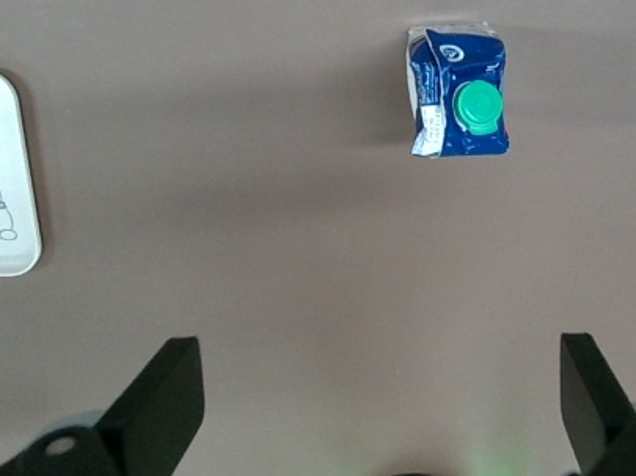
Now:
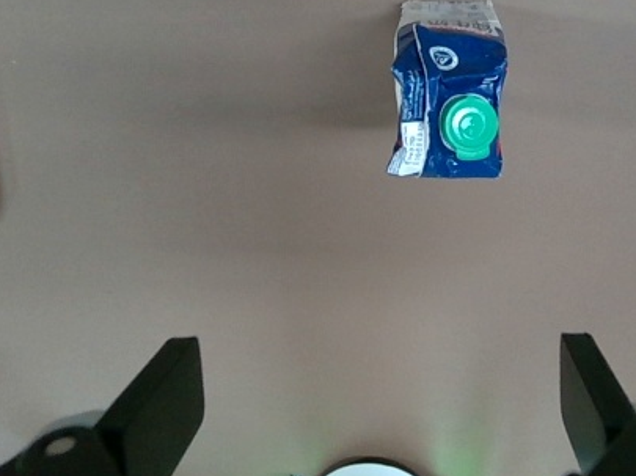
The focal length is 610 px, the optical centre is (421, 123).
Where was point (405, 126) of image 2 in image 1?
[425, 109]
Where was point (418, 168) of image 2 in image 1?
[438, 147]
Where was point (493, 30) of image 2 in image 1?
[491, 34]
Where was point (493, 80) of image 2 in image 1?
[495, 68]
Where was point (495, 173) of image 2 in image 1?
[503, 149]
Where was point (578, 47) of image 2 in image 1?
[567, 56]
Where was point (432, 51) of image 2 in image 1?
[442, 48]
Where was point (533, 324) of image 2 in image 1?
[553, 321]
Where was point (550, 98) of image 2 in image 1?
[547, 103]
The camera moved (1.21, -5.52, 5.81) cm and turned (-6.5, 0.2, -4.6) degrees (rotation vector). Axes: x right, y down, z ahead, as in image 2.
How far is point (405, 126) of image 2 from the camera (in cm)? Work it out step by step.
Same point in image 1: (425, 109)
Lens distortion: small
Corrected for the turn = (425, 109) rotated by (6.5, -0.2, 4.6) degrees = (427, 40)
Shift in y = 40 - 126 = -86 px
Pixels from centre = 40 - 123 = -83 px
Depth = (focal length * move down - pixels from centre * move ahead) / shift = (610 * (-5.52) - (-83) * 5.81) / (-86) = (-3367.2 - (-482.23)) / (-86) = -2884.97 / (-86) = 33.5 cm
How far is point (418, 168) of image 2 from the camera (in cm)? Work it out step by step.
Same point in image 1: (438, 147)
Lens distortion: small
Corrected for the turn = (438, 147) rotated by (6.5, -0.2, 4.6) degrees = (437, 79)
Shift in y = 79 - 168 = -89 px
Pixels from centre = 79 - 123 = -44 px
Depth = (focal length * move down - pixels from centre * move ahead) / shift = (610 * (-5.52) - (-44) * 5.81) / (-89) = (-3367.2 - (-255.64)) / (-89) = -3111.56 / (-89) = 35.0 cm
